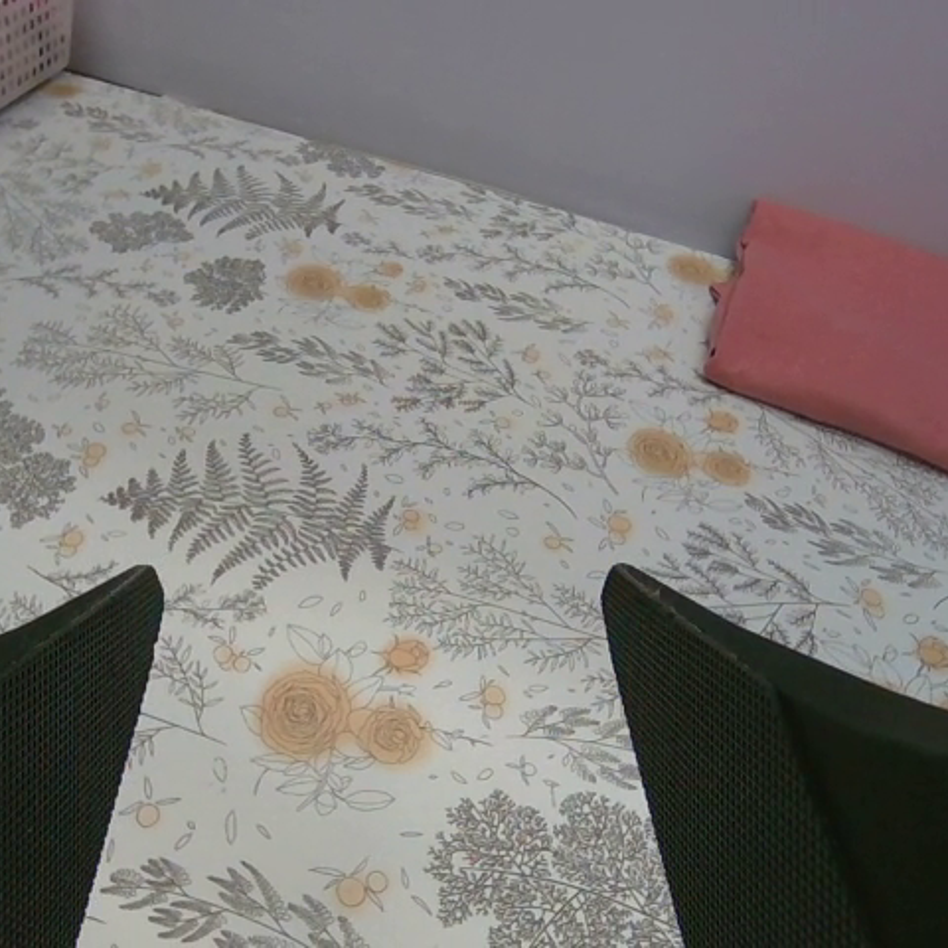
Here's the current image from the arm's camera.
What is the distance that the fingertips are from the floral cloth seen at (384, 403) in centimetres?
33.6
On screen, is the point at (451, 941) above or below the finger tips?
below
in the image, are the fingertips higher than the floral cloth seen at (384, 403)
no
